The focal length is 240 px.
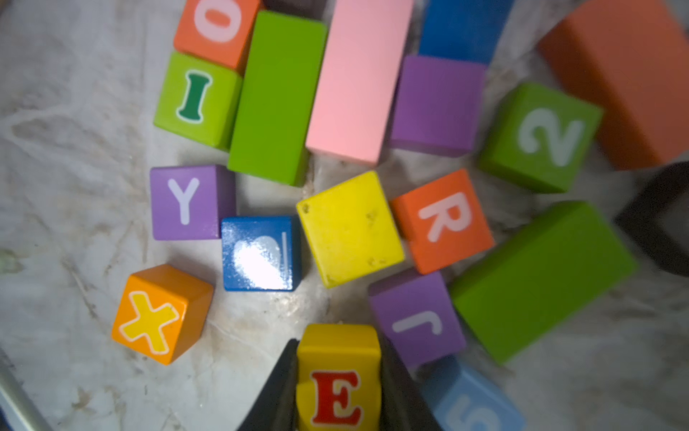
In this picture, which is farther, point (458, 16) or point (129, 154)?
point (129, 154)

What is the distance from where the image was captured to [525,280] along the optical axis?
0.09 m

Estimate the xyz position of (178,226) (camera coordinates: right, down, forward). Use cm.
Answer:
(-6.7, 0.5, 10.0)

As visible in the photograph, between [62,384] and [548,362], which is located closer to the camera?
[548,362]

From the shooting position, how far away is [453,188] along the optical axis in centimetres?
9.0

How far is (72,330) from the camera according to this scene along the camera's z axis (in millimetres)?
123

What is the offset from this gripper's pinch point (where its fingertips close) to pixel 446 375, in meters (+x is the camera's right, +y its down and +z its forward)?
(0.043, 0.010, 0.003)

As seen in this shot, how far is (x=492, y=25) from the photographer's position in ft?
0.30

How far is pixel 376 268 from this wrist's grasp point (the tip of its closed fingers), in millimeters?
39

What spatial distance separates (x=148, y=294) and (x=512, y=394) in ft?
0.52

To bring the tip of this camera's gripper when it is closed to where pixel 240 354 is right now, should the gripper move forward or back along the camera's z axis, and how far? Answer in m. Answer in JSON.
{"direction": "forward", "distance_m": 0.020}

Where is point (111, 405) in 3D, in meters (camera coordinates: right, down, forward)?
(-0.115, 0.090, 0.123)

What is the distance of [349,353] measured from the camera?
0.267ft

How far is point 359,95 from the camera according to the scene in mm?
92

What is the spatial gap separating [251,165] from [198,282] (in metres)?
0.06

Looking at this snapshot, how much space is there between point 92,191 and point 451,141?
0.17m

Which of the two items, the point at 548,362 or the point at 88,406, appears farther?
the point at 88,406

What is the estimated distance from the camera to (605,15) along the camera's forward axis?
0.276ft

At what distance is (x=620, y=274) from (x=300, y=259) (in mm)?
120

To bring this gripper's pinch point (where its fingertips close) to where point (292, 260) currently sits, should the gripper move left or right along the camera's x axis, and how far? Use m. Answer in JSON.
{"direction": "left", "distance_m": 0.019}

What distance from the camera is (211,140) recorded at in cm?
9.3

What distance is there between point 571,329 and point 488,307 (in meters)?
0.05

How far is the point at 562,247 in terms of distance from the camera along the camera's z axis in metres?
0.09

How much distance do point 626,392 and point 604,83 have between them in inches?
4.60

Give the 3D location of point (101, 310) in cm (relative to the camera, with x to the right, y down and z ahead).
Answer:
(-11.9, 4.5, 12.1)
